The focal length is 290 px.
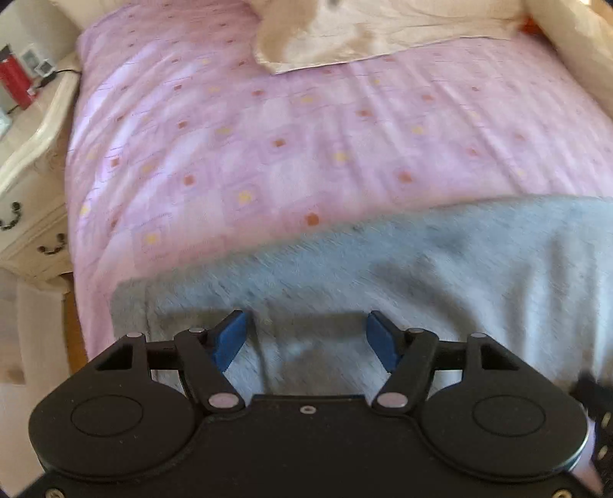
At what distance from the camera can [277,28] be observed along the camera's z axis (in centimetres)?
28.5

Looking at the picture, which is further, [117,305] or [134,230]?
[134,230]

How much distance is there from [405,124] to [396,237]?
13.3cm

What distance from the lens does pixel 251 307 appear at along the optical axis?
14.2 centimetres

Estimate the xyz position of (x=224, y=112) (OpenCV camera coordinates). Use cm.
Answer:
(-8.2, -13.4, 24.2)

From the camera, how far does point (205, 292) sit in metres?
0.14

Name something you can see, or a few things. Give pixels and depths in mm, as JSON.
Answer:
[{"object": "pink patterned bedspread", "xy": [307, 134], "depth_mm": 228}]

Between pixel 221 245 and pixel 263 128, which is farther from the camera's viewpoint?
pixel 263 128

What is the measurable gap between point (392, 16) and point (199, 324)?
397 millimetres

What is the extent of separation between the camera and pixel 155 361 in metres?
0.08

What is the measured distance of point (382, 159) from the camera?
0.22 m

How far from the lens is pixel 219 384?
66 mm

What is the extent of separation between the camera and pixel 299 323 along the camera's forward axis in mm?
149

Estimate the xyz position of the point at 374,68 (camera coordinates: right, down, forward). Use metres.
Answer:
(0.071, -0.203, 0.262)

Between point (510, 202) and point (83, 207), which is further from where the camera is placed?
point (83, 207)

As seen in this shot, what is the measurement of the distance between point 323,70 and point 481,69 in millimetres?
226

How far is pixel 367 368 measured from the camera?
0.15 m

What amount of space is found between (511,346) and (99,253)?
0.33m
